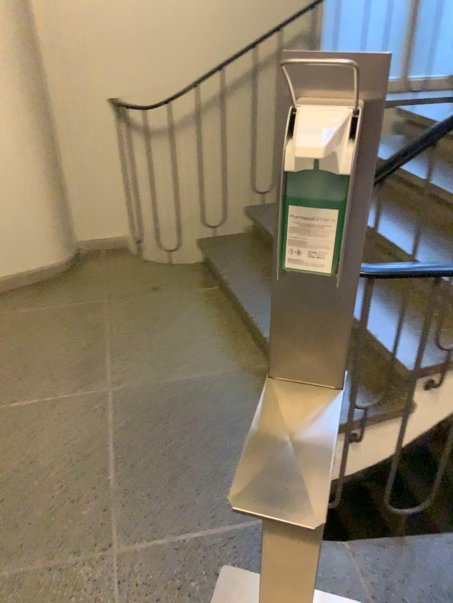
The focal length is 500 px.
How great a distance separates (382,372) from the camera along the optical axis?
1.84m

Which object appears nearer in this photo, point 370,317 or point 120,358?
point 370,317

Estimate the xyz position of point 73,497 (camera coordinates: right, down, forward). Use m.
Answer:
(-0.50, 0.66, 1.64)

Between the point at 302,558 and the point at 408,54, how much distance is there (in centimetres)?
293

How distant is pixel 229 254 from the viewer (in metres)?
2.83

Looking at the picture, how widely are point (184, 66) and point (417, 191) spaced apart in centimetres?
147

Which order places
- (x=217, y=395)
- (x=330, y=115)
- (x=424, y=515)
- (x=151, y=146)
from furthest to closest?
(x=151, y=146) > (x=217, y=395) > (x=424, y=515) > (x=330, y=115)

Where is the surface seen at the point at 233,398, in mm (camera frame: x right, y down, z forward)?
(33, 424, 2053)

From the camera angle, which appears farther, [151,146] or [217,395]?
[151,146]

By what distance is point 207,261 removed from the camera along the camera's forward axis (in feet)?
9.34

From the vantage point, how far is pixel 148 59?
277 cm

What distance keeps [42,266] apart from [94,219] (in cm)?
46

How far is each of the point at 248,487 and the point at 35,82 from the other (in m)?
2.57

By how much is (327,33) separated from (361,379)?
2.34 metres

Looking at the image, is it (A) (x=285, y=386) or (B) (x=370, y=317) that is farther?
(B) (x=370, y=317)

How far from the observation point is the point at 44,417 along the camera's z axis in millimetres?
1953

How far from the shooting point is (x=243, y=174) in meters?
3.18

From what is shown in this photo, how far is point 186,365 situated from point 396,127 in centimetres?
194

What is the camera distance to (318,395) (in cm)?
85

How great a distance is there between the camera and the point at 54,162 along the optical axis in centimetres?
281

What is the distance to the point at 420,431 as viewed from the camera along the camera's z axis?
1.75m

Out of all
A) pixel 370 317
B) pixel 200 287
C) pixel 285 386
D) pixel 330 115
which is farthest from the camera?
pixel 200 287

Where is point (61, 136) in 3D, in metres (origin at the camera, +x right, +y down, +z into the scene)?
(-0.94, -0.90, 2.85)
